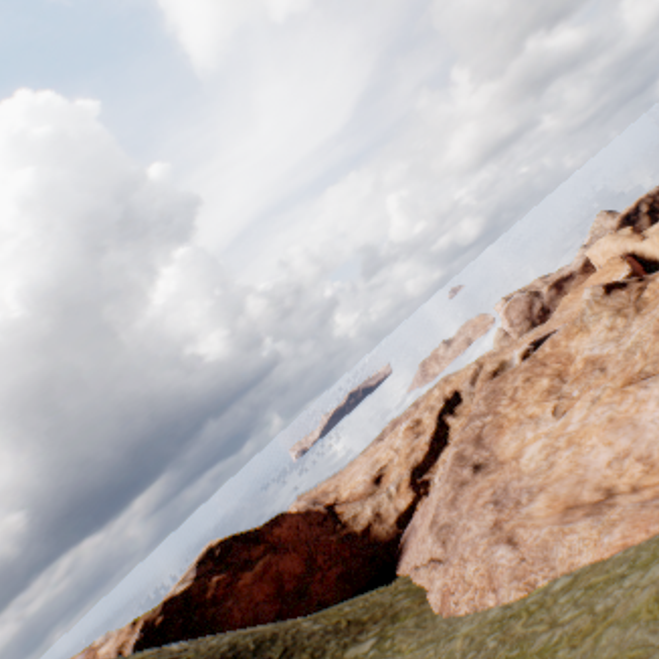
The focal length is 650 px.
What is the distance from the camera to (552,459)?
3137 centimetres

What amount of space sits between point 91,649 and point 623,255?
6302 cm

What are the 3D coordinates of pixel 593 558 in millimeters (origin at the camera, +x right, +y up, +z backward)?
(8412, -7110, -21419)

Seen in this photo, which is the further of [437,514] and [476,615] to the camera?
[437,514]

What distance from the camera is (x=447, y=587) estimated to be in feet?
92.5

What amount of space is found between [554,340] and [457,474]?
1704 centimetres

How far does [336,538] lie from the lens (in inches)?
2116

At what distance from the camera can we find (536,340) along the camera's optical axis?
187 ft

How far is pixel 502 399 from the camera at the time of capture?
4843 cm

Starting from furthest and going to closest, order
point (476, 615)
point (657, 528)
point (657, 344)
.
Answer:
point (657, 344), point (476, 615), point (657, 528)

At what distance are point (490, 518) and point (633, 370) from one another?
1243cm

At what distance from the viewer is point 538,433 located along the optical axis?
130 ft

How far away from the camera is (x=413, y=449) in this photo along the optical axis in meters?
62.6

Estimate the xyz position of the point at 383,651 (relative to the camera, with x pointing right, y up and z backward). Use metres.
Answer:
(2.12, -12.06, -26.51)

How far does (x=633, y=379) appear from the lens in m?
34.8

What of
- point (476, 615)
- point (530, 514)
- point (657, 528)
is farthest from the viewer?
point (530, 514)

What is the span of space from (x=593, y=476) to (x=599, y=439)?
101 inches

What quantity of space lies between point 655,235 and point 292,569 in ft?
172

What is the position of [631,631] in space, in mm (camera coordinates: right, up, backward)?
(6223, -6070, -14014)

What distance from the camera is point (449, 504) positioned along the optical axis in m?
37.9

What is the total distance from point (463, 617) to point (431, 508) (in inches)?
844

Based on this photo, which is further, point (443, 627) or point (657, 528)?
point (443, 627)

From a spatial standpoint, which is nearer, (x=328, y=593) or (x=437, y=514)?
(x=437, y=514)
